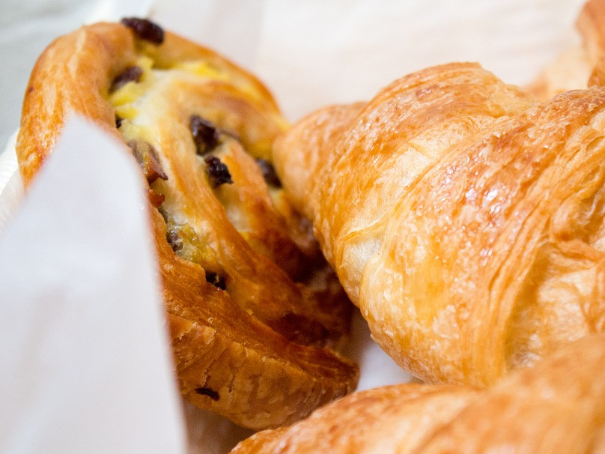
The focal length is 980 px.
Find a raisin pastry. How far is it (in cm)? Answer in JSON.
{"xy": [205, 216], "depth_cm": 20.8}
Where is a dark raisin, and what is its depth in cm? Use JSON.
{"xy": [145, 29], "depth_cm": 24.0}
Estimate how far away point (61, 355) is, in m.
0.149
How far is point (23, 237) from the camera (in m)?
0.153
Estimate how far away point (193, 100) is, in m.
0.233
